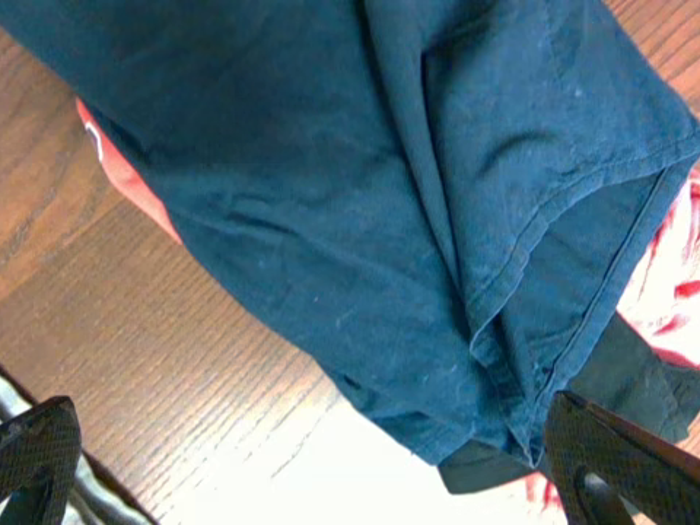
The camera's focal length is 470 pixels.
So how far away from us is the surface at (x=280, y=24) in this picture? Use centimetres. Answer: 22.2
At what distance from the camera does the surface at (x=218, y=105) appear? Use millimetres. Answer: 216
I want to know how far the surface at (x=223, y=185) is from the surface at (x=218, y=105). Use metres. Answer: 0.038
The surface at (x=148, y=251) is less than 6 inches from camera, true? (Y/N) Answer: N
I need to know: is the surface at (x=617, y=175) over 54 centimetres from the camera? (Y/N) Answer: N
